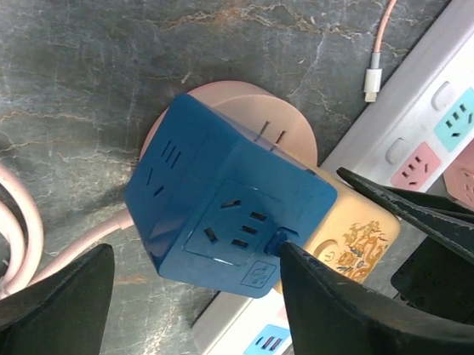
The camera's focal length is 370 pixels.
Which direction, right or left, would the white power strip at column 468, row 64 need to go to end up on the other side of the blue cube socket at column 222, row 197 as seen by the camera?
Left.

To push the blue cube socket away from the white power strip, should I put my hand on the left or right side of the blue cube socket, as seen from the camera?
Right.

In a depth map where nearer surfaces are rendered brighter, which of the white power strip or the blue cube socket would appear brighter?
The blue cube socket.

If objects in the photo were listed from top to bottom, which of the blue cube socket or the white power strip would come earlier?
The white power strip.

First claim: the blue cube socket is not nearer the camera than the white power strip. Second claim: the white power strip is not nearer the camera than the blue cube socket. Which is mistaken, the second claim or the first claim?
The first claim.

